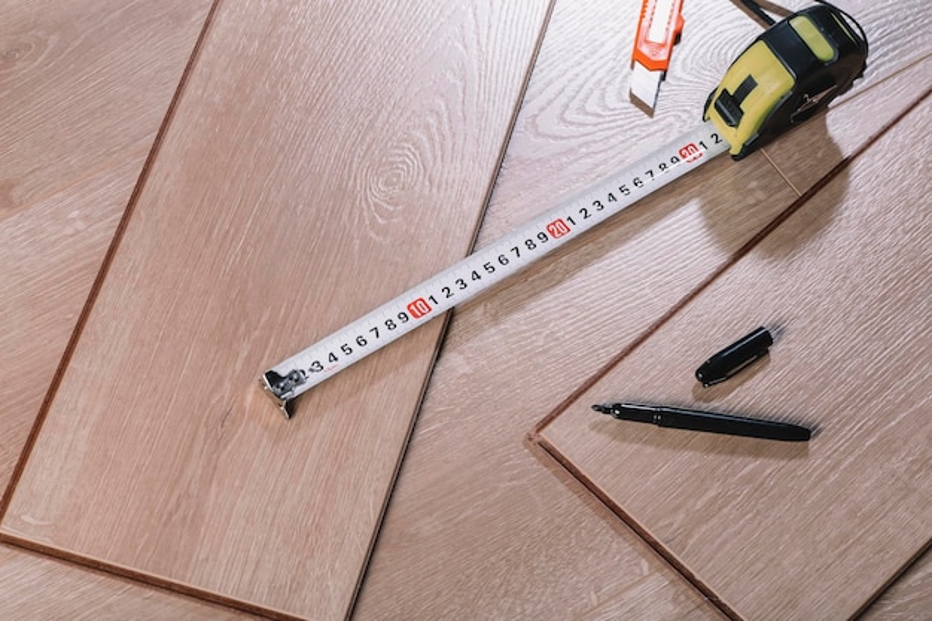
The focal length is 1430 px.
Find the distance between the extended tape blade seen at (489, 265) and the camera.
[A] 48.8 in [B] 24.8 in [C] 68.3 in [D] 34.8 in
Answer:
D
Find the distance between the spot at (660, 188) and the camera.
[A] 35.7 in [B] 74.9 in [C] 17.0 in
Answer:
A
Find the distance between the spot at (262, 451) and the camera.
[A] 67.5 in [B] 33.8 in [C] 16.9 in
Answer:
B
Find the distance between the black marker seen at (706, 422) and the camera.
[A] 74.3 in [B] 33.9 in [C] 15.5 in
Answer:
B
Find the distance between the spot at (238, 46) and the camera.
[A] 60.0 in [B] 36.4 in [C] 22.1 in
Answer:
B
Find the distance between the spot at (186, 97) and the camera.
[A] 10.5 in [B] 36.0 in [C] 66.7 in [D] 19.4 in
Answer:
B
